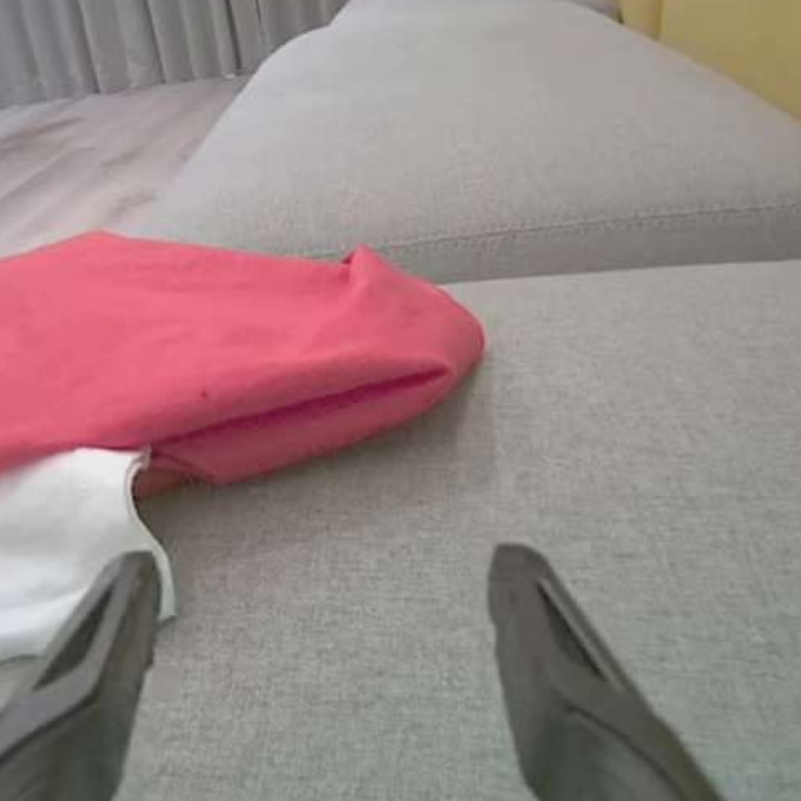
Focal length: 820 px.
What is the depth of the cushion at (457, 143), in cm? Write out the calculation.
Real size ≈ 48.6 cm
Edge pixels: (190, 162), (792, 120)
Size in pixels = √((792 − 190)² + (162 − 120)²) = 603 px
Depth = focal length × real size / size in pixels = 820 × 48.6 / 603 = 66.1 cm
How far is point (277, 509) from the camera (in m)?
0.23
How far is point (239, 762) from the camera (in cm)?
16.6
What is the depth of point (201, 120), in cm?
265.0
